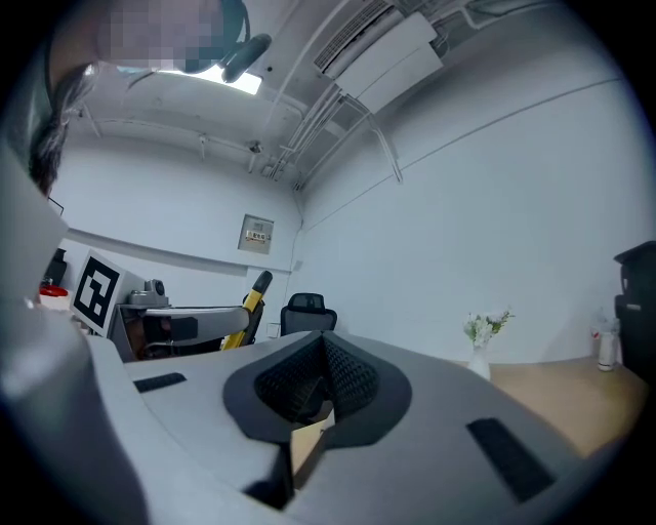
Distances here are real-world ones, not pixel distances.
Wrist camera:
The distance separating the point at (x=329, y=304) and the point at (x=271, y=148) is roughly 8.0 feet.
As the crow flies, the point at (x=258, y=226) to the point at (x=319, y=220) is 3.1 feet.
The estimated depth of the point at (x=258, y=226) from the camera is 7.4 feet.
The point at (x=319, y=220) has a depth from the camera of 7.0 feet.
